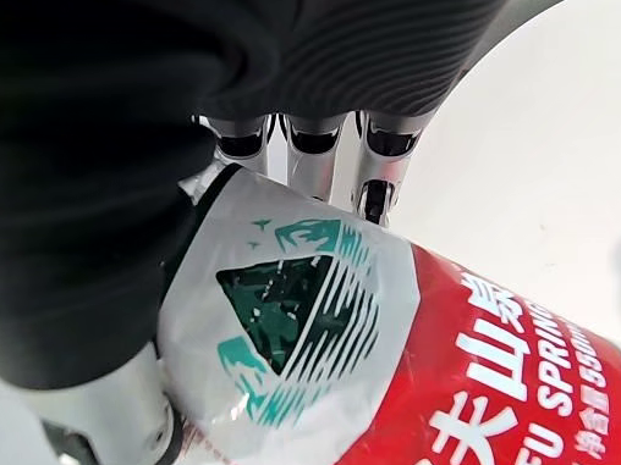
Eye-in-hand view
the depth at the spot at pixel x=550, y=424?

8.3 centimetres or so.

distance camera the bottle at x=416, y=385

Maybe 8.7 centimetres.

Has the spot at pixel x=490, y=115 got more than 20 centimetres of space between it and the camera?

Yes

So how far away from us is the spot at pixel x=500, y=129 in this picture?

33.4 centimetres.

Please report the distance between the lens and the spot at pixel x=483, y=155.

I'd estimate 34.9 centimetres.

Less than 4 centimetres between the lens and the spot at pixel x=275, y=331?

No

